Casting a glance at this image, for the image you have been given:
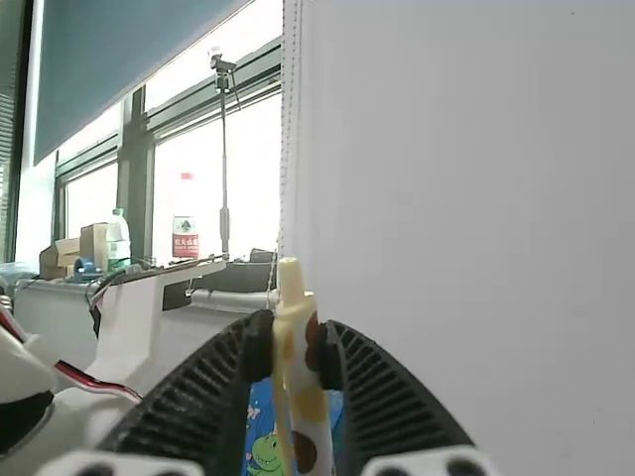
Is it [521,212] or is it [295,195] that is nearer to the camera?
[521,212]

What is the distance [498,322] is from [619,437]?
0.139 metres

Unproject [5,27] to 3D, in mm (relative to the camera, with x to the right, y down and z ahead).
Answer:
(-1693, -1113, 2326)

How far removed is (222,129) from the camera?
1.102 meters

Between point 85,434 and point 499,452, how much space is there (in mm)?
430

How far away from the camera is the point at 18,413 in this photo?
0.485 ft

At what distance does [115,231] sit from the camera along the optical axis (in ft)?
4.970

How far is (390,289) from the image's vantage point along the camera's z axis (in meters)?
0.562

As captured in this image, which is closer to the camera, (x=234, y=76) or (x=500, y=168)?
(x=500, y=168)

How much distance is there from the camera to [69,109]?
63.89 inches

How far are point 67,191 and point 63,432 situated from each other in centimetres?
225.7

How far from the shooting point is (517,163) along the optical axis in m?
0.462

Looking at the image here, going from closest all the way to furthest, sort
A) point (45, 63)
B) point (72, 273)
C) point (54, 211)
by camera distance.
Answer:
point (72, 273), point (45, 63), point (54, 211)

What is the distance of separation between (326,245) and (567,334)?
328 mm

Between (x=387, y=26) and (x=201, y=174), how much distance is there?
2.226 ft

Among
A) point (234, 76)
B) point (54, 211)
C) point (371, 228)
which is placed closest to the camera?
point (371, 228)

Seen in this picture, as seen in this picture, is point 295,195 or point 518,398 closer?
point 518,398

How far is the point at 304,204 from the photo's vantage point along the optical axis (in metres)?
0.684

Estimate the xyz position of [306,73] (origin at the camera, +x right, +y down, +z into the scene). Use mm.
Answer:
(-33, -259, 704)

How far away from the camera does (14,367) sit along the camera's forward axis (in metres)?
0.146

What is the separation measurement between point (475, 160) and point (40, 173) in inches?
97.89

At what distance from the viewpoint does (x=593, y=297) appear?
40.6 centimetres

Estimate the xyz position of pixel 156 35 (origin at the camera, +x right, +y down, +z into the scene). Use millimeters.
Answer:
(-431, -513, 1133)
